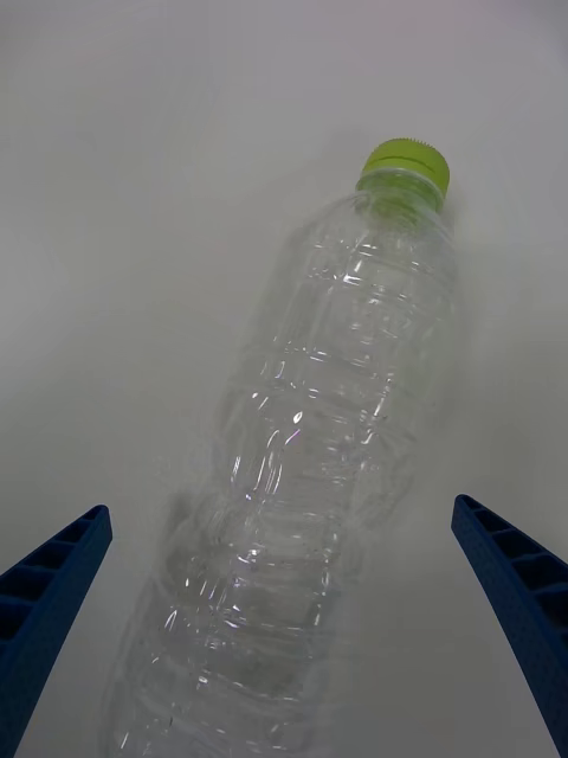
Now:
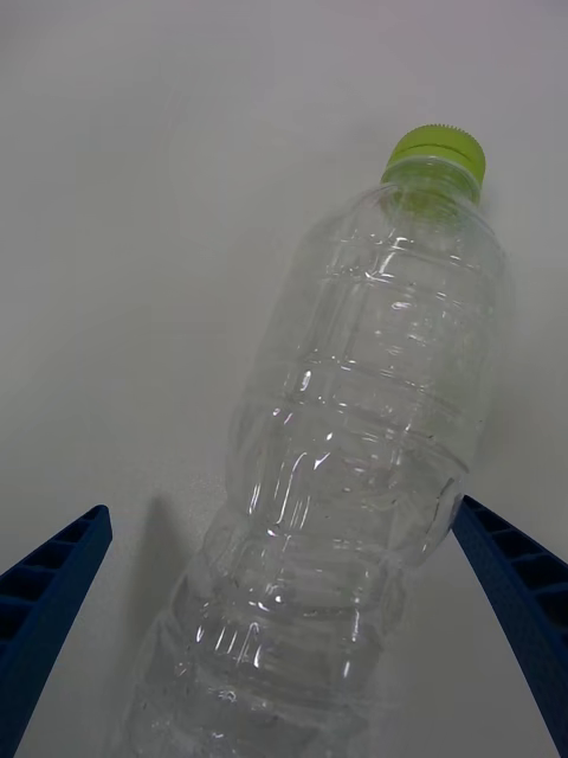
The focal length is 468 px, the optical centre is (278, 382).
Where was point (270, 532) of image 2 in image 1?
[248, 497]
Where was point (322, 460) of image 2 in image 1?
[292, 436]
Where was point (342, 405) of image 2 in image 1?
[311, 390]
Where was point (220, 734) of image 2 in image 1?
[205, 662]
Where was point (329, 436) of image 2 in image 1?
[299, 416]
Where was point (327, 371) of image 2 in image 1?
[298, 360]
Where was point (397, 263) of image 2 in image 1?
[362, 267]
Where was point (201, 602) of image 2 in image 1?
[189, 556]
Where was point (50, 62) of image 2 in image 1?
[49, 62]
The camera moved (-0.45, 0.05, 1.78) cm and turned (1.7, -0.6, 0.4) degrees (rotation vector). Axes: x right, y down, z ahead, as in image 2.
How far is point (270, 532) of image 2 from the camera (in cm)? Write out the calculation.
Match in image 1: (248, 497)
Lens distortion: small
Corrected for the turn = (248, 497) rotated by (-1.7, 0.6, -0.4) degrees = (254, 512)
Shift in y = 512 − 532 = -20 px
Pixels from centre = 512 − 382 = 130 px
Depth = (focal length × move down − pixels from centre × move ahead) ÷ shift = (468 × 0.05 − 130 × 1.78) ÷ (-20) = (23.4 − 231.4) ÷ (-20) = -208 ÷ (-20) = 10.4 cm
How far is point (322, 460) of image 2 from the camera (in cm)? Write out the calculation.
Match in image 1: (292, 436)
Lens distortion: small
Corrected for the turn = (292, 436) rotated by (-1.7, 0.6, -0.4) degrees = (297, 450)
Shift in x = 297 − 322 = -25 px
Pixels from centre = 297 − 278 = 19 px
Depth = (focal length × move right − pixels from centre × move ahead) ÷ shift = (468 × (-0.45) − 19 × 1.78) ÷ (-25) = (-210.6 − 33.82) ÷ (-25) = -244.42 ÷ (-25) = 9.8 cm
